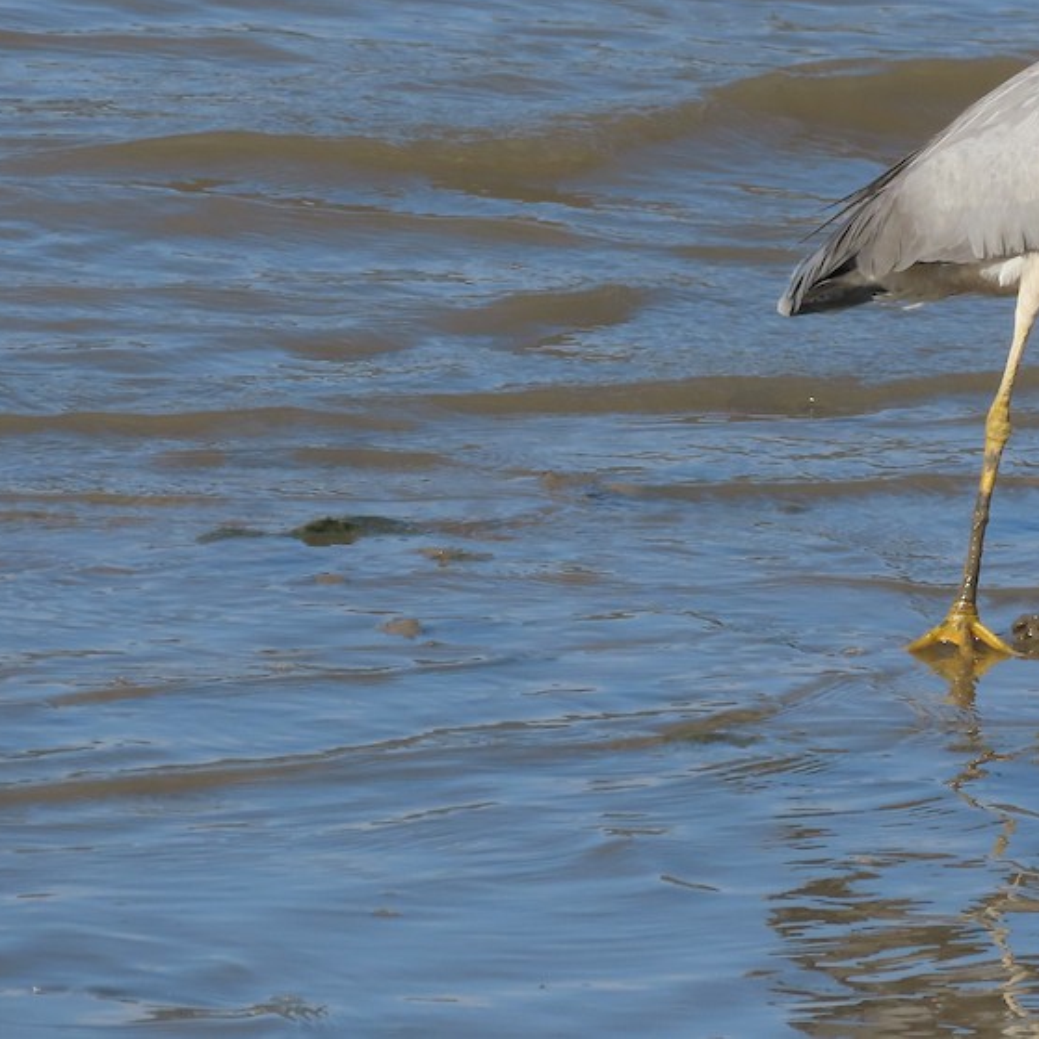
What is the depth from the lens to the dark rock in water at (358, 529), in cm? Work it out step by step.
Opposite edges: (291, 535), (411, 525)
True size parallel to the image plane ≈ 27.1 cm
Size in pixels = √((411 - 291)² + (535 - 525)²) = 120 px
Focal length ≈ 6370 px
Distance from the camera = focal length · true size / size in pixels = 6370 · 27.1 / 120 = 1438.6 cm
